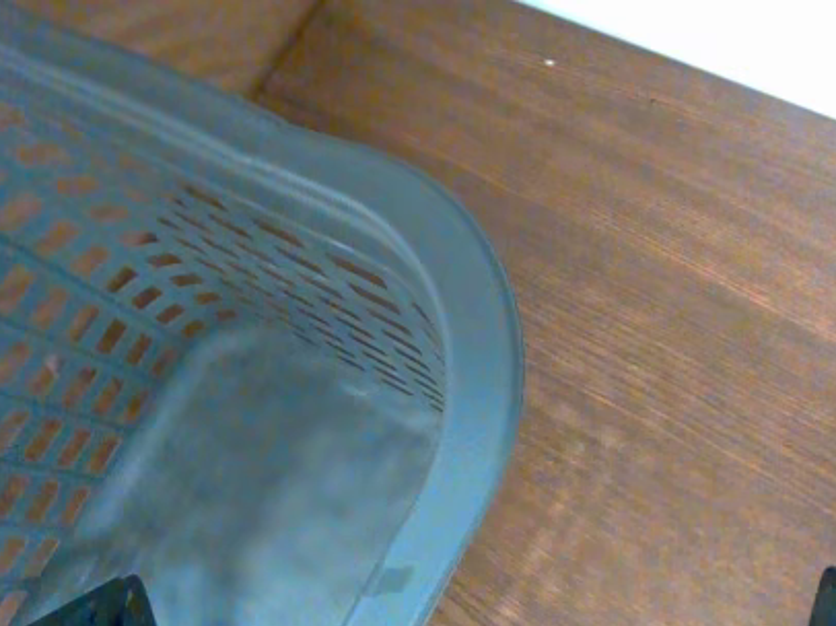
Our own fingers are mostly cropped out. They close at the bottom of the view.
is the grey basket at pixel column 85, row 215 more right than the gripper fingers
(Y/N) N.
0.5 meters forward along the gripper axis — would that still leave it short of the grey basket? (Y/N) N.
